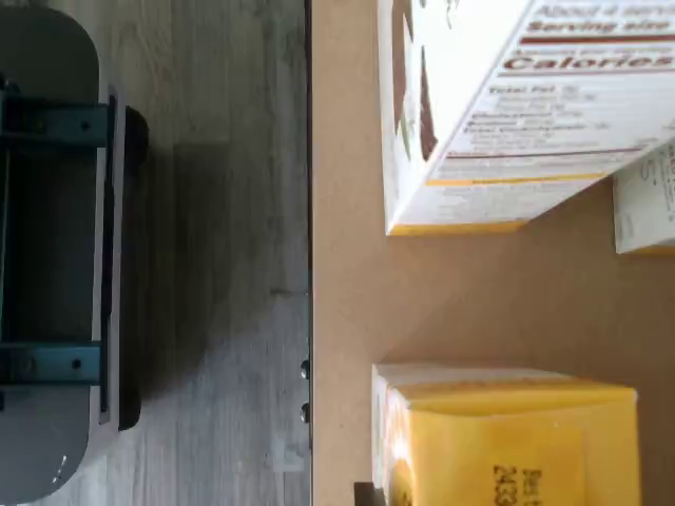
The spot at pixel (74, 113) lies at roughly 0.643 meters from the camera.
The range offset of the spot at pixel (413, 470) beyond the spot at pixel (652, 61) is 0.027 meters.
The distance from the camera to the pale shelf board at pixel (347, 265) is 0.260 meters.
Between the spot at pixel (232, 26) and the spot at pixel (621, 247), the nearer to the camera turns out to be the spot at pixel (621, 247).
Relative to the camera, the spot at pixel (610, 203) sits at a depth of 0.267 meters.
